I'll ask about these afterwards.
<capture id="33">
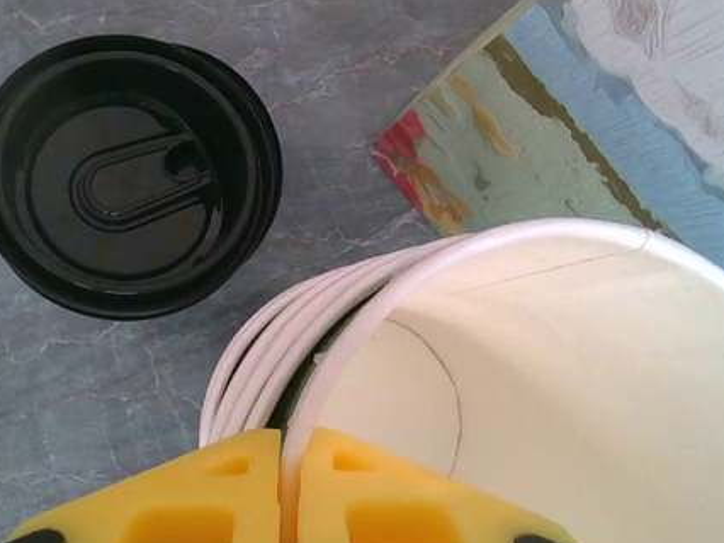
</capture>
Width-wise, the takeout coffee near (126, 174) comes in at 9.1 cm.
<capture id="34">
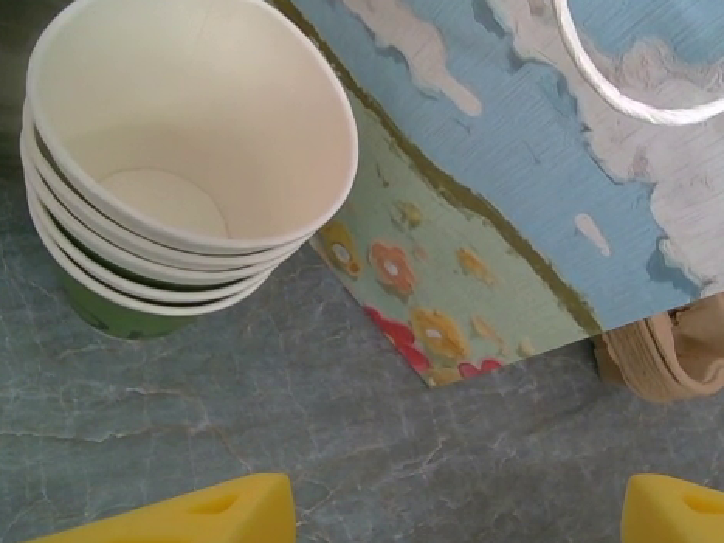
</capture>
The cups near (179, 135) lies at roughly 24.2 cm from the camera.
